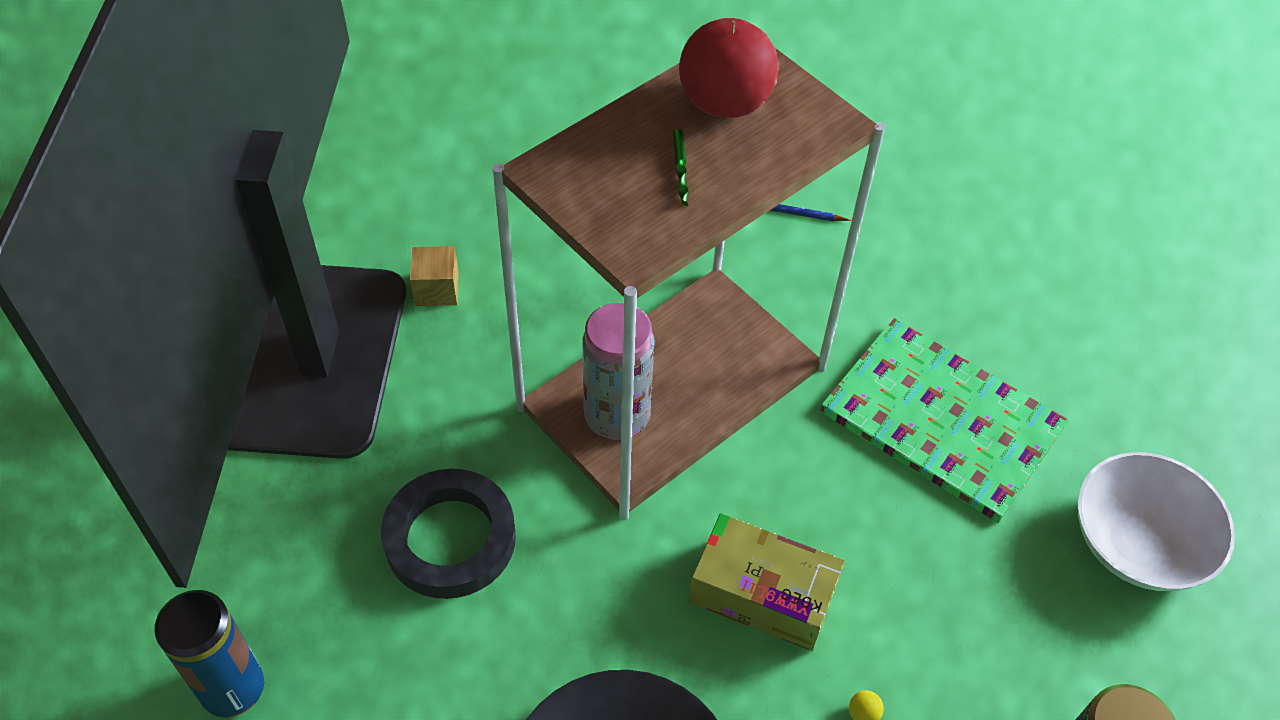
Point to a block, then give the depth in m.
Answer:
[434, 276], 1.258 m

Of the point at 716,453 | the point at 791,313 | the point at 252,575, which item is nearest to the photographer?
the point at 252,575

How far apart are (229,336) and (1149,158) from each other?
1004 millimetres

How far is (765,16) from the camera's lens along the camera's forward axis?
1555mm

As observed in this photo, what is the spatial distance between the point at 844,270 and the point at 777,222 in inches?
9.83

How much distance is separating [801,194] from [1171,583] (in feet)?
1.78

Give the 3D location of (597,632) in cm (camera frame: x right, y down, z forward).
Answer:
(-3.6, 23.1, 109.3)

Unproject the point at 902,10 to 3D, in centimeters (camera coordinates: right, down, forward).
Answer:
(31.9, -42.5, 156.7)

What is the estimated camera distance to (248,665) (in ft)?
3.31

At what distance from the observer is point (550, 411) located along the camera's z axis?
1204 mm

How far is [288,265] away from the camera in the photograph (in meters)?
1.09

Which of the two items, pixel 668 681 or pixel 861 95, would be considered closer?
pixel 668 681

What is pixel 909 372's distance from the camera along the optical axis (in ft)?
4.07

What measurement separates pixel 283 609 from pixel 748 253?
0.58 metres

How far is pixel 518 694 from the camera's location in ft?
3.48

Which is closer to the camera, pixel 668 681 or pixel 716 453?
pixel 668 681

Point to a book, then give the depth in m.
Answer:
[945,418], 1.212 m

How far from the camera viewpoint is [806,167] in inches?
37.92

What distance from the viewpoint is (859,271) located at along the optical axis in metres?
1.33
